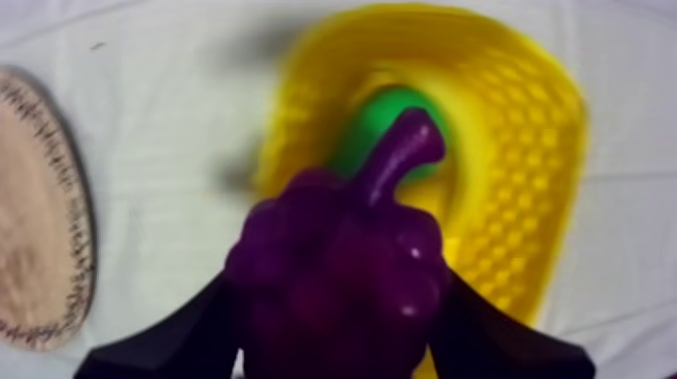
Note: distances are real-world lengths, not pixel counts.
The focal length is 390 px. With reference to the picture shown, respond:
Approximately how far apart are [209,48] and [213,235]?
149 millimetres

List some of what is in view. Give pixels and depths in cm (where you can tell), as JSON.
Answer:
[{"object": "green fruit", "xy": [383, 119]}, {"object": "yellow basket", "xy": [529, 151], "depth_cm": 25.1}]

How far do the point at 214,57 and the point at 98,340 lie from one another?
30.1cm

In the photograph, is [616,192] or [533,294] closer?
[533,294]

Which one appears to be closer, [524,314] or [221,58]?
[524,314]

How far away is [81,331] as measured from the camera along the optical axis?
315 millimetres

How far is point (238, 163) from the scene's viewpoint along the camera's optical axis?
0.964ft

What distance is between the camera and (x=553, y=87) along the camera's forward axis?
0.686 feet

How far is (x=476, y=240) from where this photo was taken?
11.51 inches

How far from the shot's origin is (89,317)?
1.025 feet

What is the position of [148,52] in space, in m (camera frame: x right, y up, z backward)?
(-0.164, 0.113, -0.274)

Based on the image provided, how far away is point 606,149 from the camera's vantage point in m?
0.304

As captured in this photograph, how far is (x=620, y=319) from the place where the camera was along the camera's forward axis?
340 millimetres

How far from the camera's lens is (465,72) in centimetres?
25.6

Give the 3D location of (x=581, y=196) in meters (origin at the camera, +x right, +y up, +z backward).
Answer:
(0.210, -0.004, -0.311)

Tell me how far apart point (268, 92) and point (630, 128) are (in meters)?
0.330

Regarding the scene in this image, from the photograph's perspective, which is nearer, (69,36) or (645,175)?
(69,36)

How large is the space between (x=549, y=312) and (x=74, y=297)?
1.510ft
